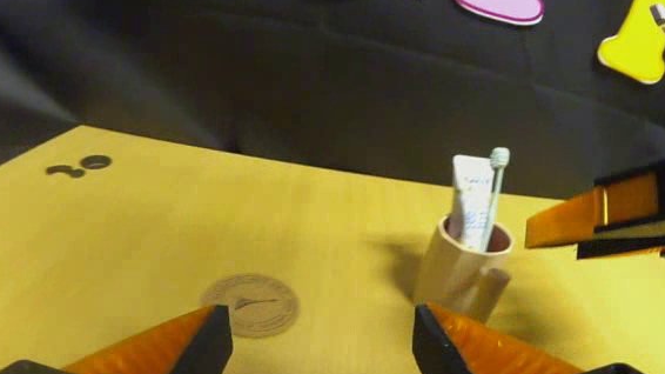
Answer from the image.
The spot at pixel (551, 362) is how far from the camera?
1: 0.066 m
2: 0.095 m
Answer: 2
The spot at pixel (398, 35) is how far from the camera?
1: 0.490 m
2: 1.060 m
Answer: 1
The spot at pixel (224, 124) is how far from the camera?
1: 0.280 m
2: 0.587 m
3: 0.134 m
4: 0.064 m
Answer: 2
The spot at pixel (489, 46) is how far from the camera?
1: 0.492 m
2: 0.275 m
3: 0.881 m
4: 1.578 m
Answer: 1
The spot at pixel (331, 192) is how far from the camera?
1: 0.557 m
2: 2.064 m
3: 1.072 m
Answer: 1
The spot at pixel (450, 99) is how far from the camera?
1: 0.551 m
2: 0.852 m
Answer: 1
What is the depth value of the spot at pixel (437, 282)?
1: 0.138 m
2: 0.312 m
3: 0.207 m
Answer: 2
Taking depth into account, what's the distance between the spot at pixel (331, 192) and the spot at pixel (489, 46)?
1: 1.659 m
2: 0.757 m
3: 3.633 m
4: 0.346 m
Answer: 4
